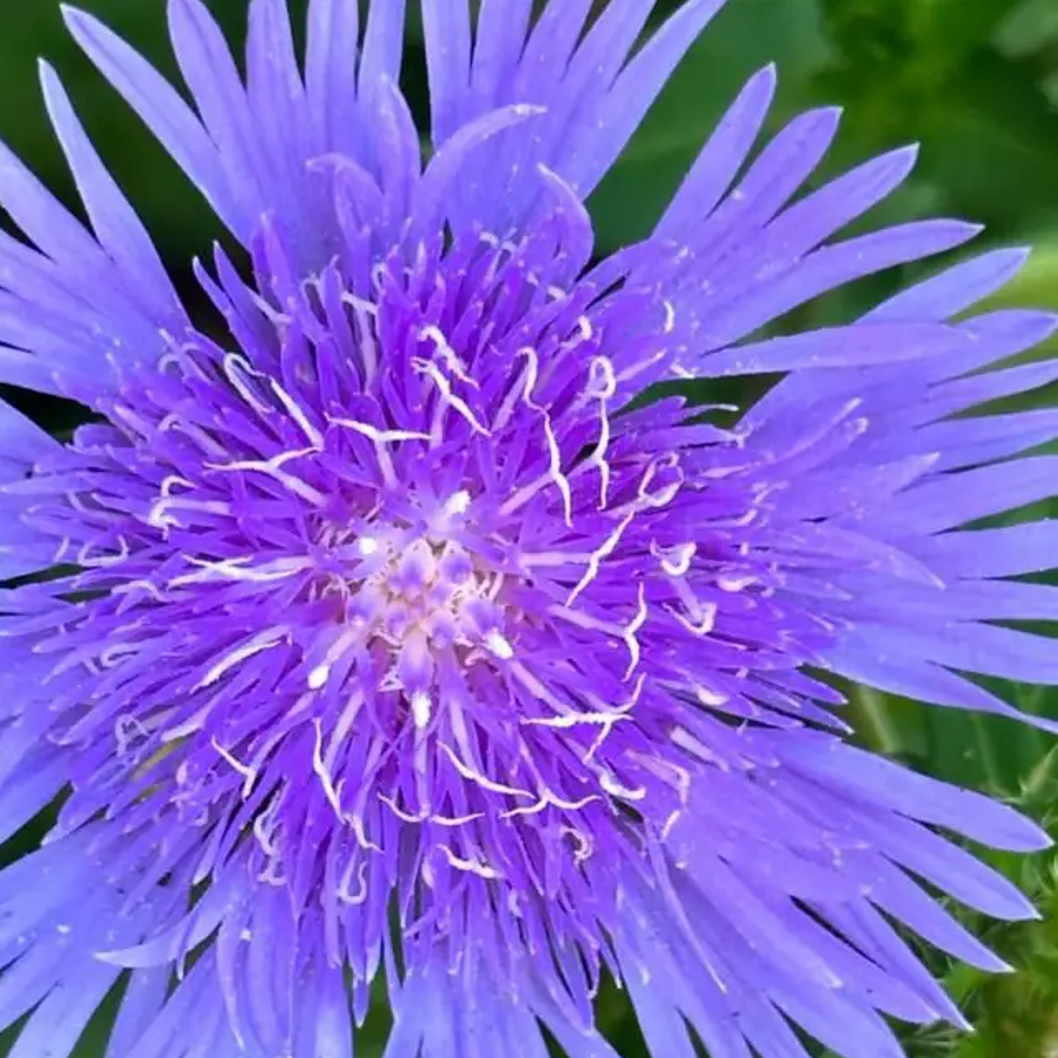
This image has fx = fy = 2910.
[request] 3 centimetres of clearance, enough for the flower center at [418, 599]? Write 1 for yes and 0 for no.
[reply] 1
